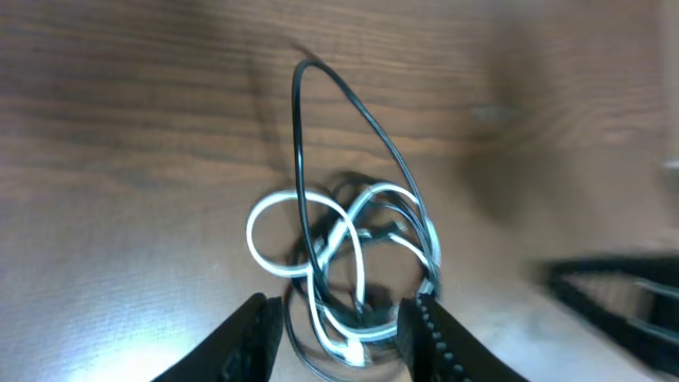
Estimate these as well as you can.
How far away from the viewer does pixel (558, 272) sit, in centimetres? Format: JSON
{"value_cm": 20}
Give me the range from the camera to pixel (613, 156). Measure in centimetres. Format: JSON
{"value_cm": 50}
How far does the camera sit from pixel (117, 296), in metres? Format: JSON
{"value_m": 0.19}
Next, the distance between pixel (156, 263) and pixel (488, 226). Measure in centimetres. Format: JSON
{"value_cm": 30}
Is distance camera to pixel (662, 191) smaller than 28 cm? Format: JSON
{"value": false}
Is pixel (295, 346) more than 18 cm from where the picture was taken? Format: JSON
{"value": true}
